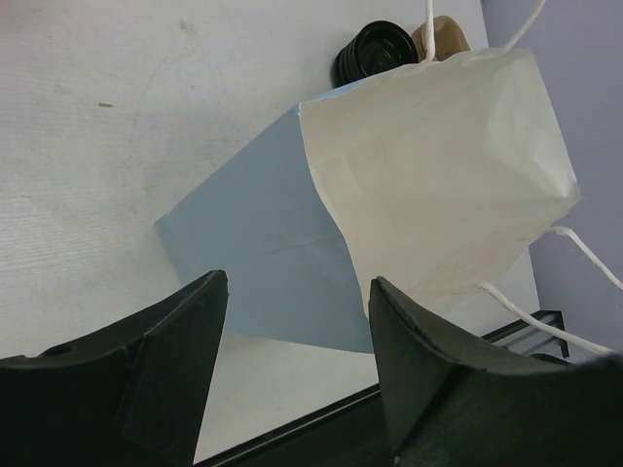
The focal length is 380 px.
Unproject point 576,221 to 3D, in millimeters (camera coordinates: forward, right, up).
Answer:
(721, 509, 32)

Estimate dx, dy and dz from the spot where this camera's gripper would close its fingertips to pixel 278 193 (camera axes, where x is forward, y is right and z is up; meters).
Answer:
(0.026, -0.009, 0.038)

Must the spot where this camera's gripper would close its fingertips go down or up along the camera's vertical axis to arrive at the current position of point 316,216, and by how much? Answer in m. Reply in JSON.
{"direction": "up", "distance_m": 0.026}

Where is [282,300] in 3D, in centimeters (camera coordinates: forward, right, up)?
(20.9, -1.5, -3.4)

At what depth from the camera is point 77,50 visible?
34.6 centimetres

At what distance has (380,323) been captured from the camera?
0.12 metres

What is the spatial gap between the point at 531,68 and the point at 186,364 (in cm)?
29.5

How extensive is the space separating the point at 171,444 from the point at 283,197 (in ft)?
0.35

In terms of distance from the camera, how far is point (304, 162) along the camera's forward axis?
15.3 cm

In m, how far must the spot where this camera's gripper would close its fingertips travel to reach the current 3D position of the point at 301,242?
0.03

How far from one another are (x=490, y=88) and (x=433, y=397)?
27.5 centimetres

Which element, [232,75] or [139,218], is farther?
[232,75]

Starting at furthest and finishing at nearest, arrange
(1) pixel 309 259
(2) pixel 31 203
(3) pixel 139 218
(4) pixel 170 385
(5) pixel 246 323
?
(3) pixel 139 218 → (2) pixel 31 203 → (5) pixel 246 323 → (1) pixel 309 259 → (4) pixel 170 385

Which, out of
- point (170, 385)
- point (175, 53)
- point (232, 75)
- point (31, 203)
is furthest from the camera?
point (232, 75)

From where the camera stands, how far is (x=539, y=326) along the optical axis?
712mm

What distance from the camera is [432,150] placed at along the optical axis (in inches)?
12.94

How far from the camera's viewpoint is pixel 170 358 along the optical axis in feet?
0.30

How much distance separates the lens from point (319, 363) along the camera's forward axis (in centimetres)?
44.6

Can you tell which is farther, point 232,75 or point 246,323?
point 232,75

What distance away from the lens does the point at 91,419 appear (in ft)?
0.20

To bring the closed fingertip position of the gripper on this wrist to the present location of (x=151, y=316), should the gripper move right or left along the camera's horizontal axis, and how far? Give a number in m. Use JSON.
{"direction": "left", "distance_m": 0.035}

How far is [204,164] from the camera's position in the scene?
40.0 centimetres

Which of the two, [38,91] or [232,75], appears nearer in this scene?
[38,91]

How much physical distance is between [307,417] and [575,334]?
615mm

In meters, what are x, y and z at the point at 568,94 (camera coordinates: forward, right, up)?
(0.709, 0.485, 0.268)

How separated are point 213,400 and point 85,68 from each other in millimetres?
335
